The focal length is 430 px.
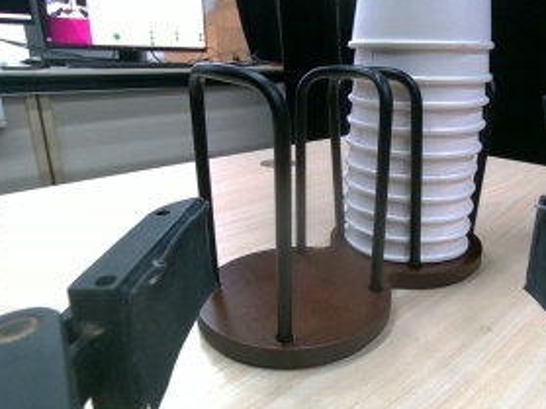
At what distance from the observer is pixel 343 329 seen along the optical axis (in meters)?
0.20

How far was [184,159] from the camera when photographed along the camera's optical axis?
1685 millimetres

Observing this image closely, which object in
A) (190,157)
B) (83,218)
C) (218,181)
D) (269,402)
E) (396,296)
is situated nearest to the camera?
(269,402)

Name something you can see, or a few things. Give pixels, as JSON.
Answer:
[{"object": "holder", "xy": [296, 302]}]

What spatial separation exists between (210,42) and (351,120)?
2.05 m

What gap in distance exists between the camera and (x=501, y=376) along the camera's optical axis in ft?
0.59

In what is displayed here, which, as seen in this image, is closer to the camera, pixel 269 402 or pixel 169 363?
pixel 169 363

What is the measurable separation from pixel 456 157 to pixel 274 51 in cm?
200.7

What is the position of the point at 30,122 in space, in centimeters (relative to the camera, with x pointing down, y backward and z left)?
(-24.4, -134.4, 70.7)

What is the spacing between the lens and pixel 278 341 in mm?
197

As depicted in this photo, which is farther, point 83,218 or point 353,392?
point 83,218

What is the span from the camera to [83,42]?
64.33 inches

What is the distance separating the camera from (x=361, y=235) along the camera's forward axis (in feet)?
0.89

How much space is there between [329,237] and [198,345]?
14.5 centimetres

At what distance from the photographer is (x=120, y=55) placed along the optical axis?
1755 mm

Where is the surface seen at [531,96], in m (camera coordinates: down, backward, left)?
(-0.208, -0.753, -0.497)

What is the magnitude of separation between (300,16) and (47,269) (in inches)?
51.49

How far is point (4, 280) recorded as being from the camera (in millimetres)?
291
